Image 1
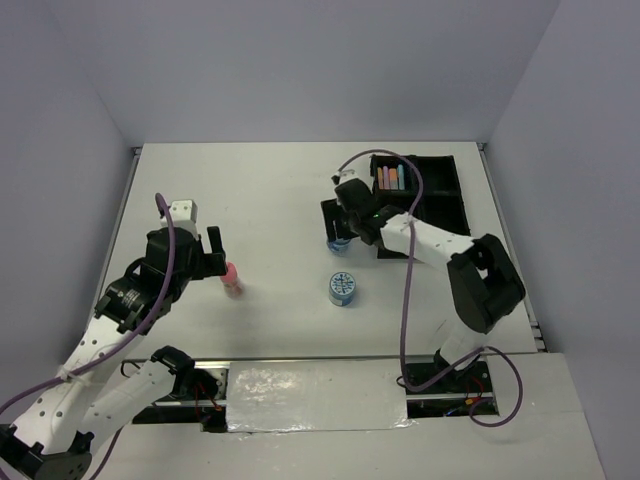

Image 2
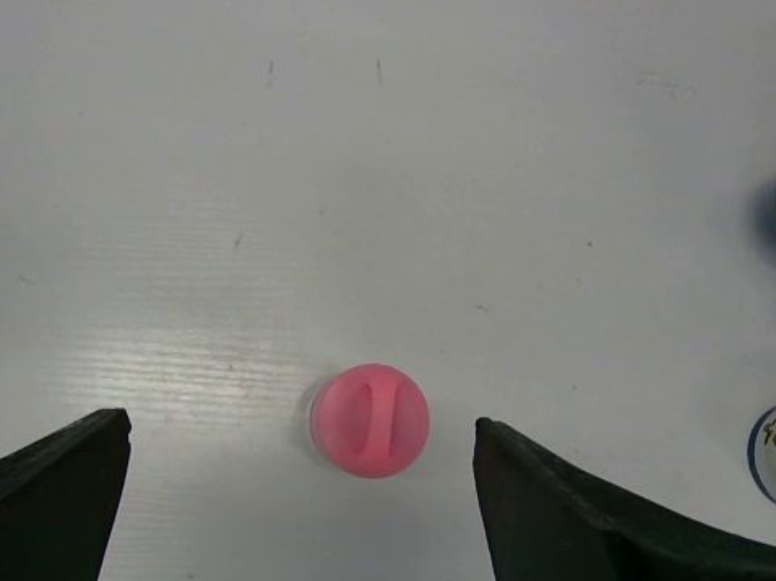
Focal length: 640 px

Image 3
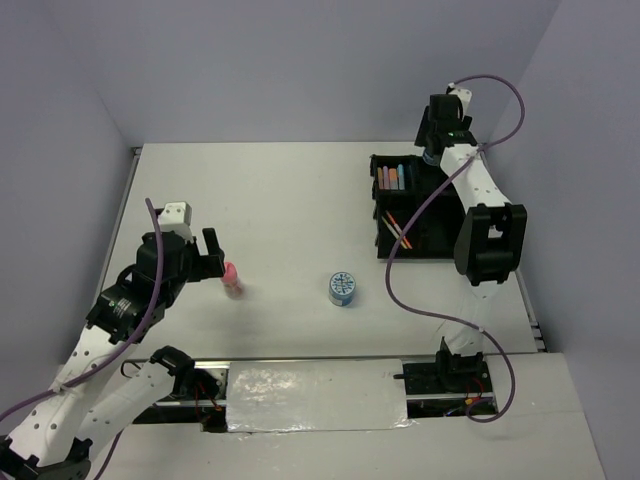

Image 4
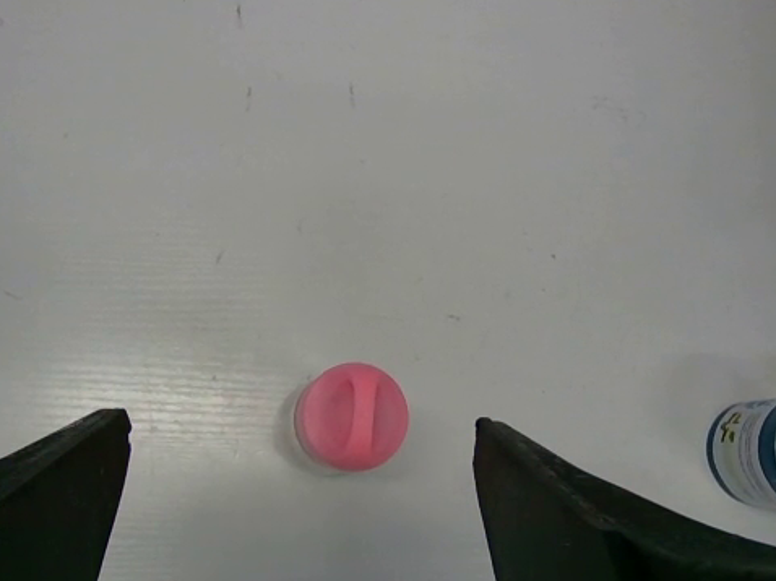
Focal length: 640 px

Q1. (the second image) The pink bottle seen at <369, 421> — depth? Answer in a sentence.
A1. The camera's distance to the pink bottle seen at <369, 421> comes out to 0.219 m.

